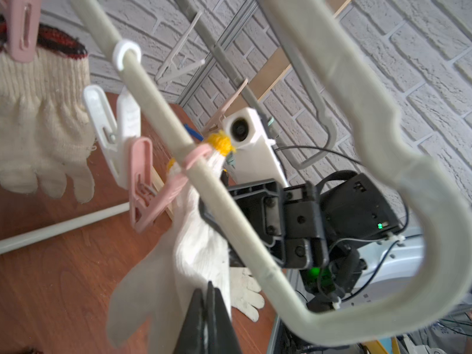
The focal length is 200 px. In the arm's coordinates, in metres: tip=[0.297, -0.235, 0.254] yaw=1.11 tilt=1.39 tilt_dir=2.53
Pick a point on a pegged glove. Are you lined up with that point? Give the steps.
Pegged glove: at (23, 128)
Where the gripper would land if lowered vertically: (208, 295)
Offset right in the image ≈ -0.142 m
Offset up in the image ≈ 0.128 m
Image right, in the arm's axes = (cos(yaw), sin(yaw)) = (cos(1.11), sin(1.11)) = (0.445, 0.896)
Image up, in the arm's axes = (-sin(yaw), cos(yaw)) = (-0.896, 0.445)
Move = offset right × image right + offset up × image up = -0.142 × (0.445, 0.896) + 0.128 × (-0.896, 0.445) = (-0.178, -0.070) m
Target = tip + move = (0.297, -0.235) + (-0.178, -0.070) = (0.119, -0.305) m
Distance to move = √((-0.178)² + (-0.070)²) = 0.191 m
Lined up (within 0.02 m)? 0.191 ≥ 0.02, so no
